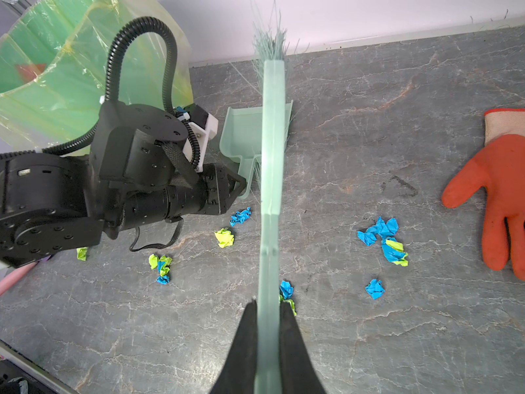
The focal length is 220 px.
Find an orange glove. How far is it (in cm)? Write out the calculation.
Location: (520, 191)
Edges: (491, 110), (520, 279)
Apparent span = sqrt((520 - 491)^2 + (279 - 110)^2) = 171 px
True span ≈ 22.0 cm
Depth = focal length * true span / apparent span = 220 * 22.0 / 171 = 28.3 cm
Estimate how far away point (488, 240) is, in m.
0.28
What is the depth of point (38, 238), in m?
0.17
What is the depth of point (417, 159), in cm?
34.8
